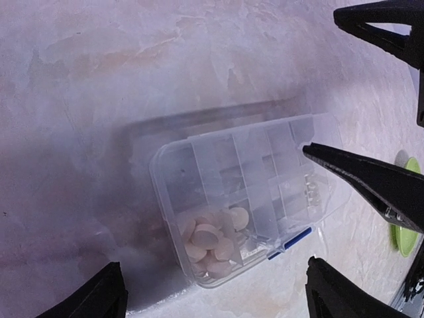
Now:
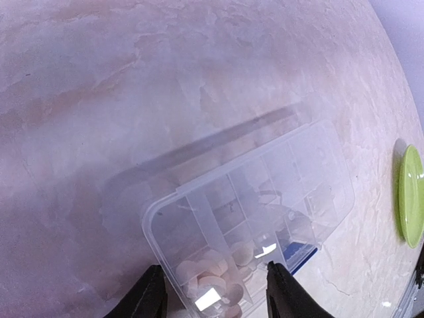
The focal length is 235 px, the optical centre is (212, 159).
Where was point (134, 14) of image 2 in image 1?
out of view
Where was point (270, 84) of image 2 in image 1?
[289, 76]
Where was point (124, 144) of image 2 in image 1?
[160, 105]
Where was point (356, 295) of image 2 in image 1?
hidden
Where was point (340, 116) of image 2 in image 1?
[349, 117]
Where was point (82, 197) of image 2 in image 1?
[115, 145]
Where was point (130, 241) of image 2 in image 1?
[152, 191]
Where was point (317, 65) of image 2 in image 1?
[332, 68]
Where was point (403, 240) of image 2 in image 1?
[396, 248]
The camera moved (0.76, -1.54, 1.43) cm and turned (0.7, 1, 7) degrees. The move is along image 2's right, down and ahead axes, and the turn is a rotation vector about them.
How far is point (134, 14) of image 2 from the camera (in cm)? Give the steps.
Same point in image 1: out of view, so can't triangulate
Estimated depth ≈ 10.8 cm
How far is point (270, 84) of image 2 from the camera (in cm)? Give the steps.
Same point in image 1: (289, 76)
Lens distortion: too large to triangulate
Estimated depth ≈ 14.7 cm
